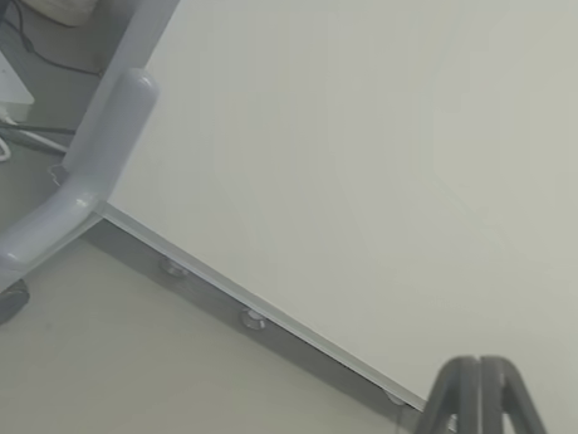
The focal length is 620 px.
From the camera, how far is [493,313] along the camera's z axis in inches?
29.24

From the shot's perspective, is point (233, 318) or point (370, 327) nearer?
point (370, 327)

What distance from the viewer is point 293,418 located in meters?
0.805

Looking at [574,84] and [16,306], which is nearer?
[574,84]

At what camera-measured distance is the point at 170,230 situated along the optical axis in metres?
0.816

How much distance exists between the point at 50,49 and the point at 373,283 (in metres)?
0.724

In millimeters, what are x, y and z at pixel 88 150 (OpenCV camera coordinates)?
(-208, -67, 786)

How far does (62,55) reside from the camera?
121.0 centimetres

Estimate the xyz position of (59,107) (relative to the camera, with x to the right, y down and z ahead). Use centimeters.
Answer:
(-32.2, -15.3, 108.5)

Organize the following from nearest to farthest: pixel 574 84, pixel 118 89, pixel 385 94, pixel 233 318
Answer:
pixel 574 84
pixel 385 94
pixel 118 89
pixel 233 318

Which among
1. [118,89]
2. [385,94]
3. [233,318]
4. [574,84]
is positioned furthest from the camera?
[233,318]

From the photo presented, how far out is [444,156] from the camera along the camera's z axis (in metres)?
0.679

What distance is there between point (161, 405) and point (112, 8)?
868mm

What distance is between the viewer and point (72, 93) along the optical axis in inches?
44.60

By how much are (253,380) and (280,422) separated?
6.7 centimetres

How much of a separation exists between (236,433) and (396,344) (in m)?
0.225

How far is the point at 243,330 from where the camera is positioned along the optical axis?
2.919 feet

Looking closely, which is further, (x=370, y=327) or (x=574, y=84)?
(x=370, y=327)

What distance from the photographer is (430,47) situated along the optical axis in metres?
0.639

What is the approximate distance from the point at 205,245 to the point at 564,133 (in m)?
0.444

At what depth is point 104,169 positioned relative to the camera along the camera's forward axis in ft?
2.592

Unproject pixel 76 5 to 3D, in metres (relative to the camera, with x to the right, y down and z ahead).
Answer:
(-0.348, -0.356, 1.289)

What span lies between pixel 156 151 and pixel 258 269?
0.560 feet
